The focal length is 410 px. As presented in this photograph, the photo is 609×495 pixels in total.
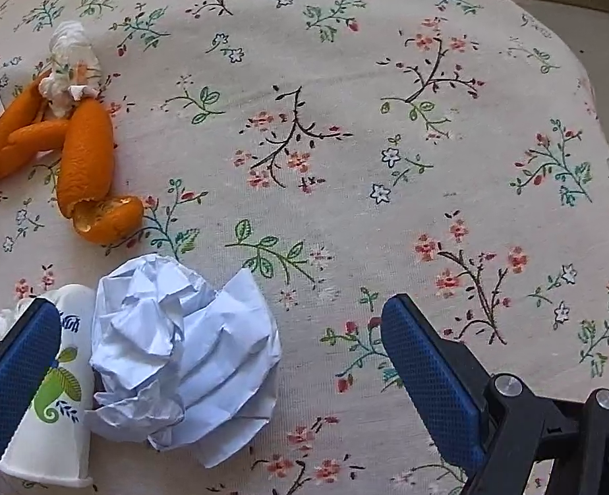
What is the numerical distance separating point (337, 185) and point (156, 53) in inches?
5.21

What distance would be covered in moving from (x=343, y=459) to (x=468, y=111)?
0.17m

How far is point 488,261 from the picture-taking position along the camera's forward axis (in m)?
0.17

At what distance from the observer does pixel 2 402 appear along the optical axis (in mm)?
66

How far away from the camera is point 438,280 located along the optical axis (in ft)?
0.56

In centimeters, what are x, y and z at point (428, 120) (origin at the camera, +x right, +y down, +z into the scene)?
(6.3, -6.0, 18.9)

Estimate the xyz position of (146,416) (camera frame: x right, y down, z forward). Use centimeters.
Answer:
(-4.5, 5.3, 11.0)

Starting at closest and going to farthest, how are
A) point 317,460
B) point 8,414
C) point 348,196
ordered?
point 8,414 → point 317,460 → point 348,196

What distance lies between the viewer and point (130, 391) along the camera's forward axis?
0.11m

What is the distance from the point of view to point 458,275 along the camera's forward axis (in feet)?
0.55

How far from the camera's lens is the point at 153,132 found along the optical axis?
20.0 cm

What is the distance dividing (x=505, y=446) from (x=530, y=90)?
0.640 feet

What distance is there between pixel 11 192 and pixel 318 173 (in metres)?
0.18

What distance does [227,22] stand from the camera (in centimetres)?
20.3

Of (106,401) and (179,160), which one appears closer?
(106,401)

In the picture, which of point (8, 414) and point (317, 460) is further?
point (317, 460)

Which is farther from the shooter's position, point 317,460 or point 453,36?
point 453,36

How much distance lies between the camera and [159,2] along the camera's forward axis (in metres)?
0.21

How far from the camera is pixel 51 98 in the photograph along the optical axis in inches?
7.79

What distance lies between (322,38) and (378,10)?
0.04 meters

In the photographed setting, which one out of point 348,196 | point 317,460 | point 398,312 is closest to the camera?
point 398,312

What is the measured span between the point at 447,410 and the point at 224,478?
11.4 cm

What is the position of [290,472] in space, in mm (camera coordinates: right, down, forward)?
(-1, 95, 153)
